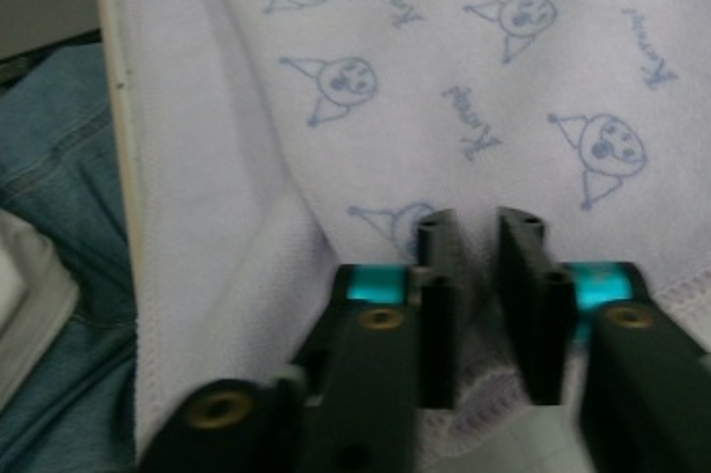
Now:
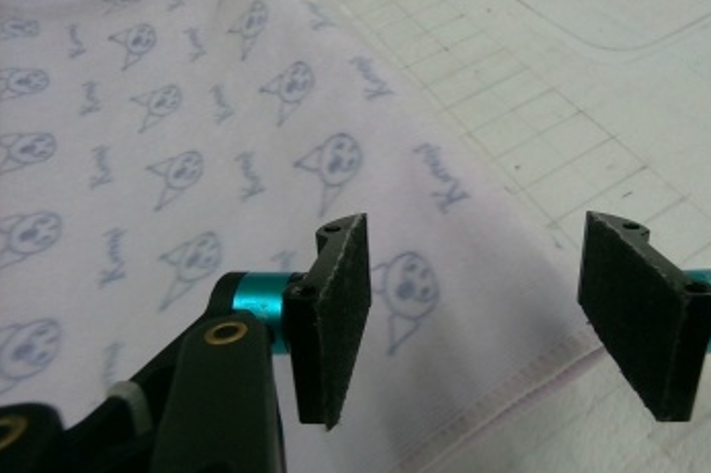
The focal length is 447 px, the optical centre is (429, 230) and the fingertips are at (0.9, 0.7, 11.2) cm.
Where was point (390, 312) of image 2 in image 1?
[584, 168]
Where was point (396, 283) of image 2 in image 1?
[592, 142]
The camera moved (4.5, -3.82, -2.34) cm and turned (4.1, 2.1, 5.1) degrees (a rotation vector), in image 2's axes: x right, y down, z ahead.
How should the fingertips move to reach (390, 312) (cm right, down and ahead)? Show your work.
Same point in image 1: (584, 168)
Lens distortion: small
Without the rotation = (584, 168) rotated by (-4.1, -2.1, -5.1) degrees = (560, 188)
Disparity in x = 560 - 390 = 170 px
Pixels from centre = 560 - 429 = 131 px
Depth = (focal length * move right - pixels from centre * move ahead) / disparity = (447 * 4.5 - 131 * (-2.34)) / 170 = (2011.5 - (-306.54)) / 170 = 2318.04 / 170 = 13.6 cm
Right of the camera = (x - centre x) * depth / focal length = (390 - 429) * 13.6 / 447 = -1.2 cm
Down from the camera = (y - centre y) * depth / focal length = (312 - 230) * 13.6 / 447 = 2.5 cm
From the fingertips = (right, down, depth) - fingertips = (-1.2, 2.5, 13.6) - (0.9, 0.7, 11.2) = (-2.1, 1.8, 2.4) cm
Between the fingers? no
